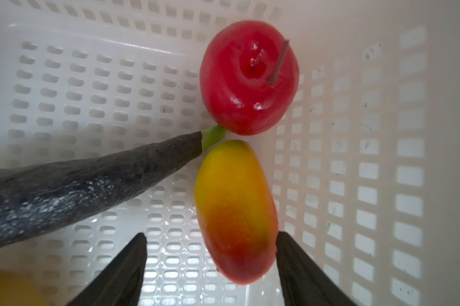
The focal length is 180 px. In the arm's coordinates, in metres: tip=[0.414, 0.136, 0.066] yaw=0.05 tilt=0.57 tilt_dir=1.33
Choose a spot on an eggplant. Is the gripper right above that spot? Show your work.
Eggplant: at (7, 206)
Spot straight below the gripper: (207, 236)
Offset right in the image ~ -0.097 m
Offset up in the image ~ 0.021 m
Image right, in the arm's axes = (cos(yaw), sin(yaw)) = (cos(0.05), sin(0.05)) = (0.999, 0.050)
Image up, in the arm's axes = (-sin(yaw), cos(yaw)) = (-0.050, 0.999)
Move = offset right * image right + offset up * image up = -0.097 * (0.999, 0.050) + 0.021 * (-0.050, 0.999) = (-0.098, 0.016) m
Goal = tip + move = (0.414, 0.136) + (-0.098, 0.016) = (0.316, 0.152) m
Length of the move = sqrt((-0.098)**2 + 0.016**2) = 0.099 m
Lined up (within 0.02 m)? 0.099 >= 0.02, so no
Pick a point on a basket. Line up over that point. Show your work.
Basket: at (74, 62)
Spot straight below the gripper: (207, 236)
Offset right in the image ~ -0.091 m
Offset up in the image ~ 0.105 m
Image right, in the arm's axes = (cos(yaw), sin(yaw)) = (cos(0.05), sin(0.05)) = (0.999, 0.050)
Image up, in the arm's axes = (-sin(yaw), cos(yaw)) = (-0.050, 0.999)
Move = offset right * image right + offset up * image up = -0.091 * (0.999, 0.050) + 0.105 * (-0.050, 0.999) = (-0.096, 0.100) m
Goal = tip + move = (0.414, 0.136) + (-0.096, 0.100) = (0.318, 0.236) m
Length of the move = sqrt((-0.096)**2 + 0.100**2) = 0.139 m
Lined up to begin with (within 0.02 m)? 0.139 >= 0.02, so no
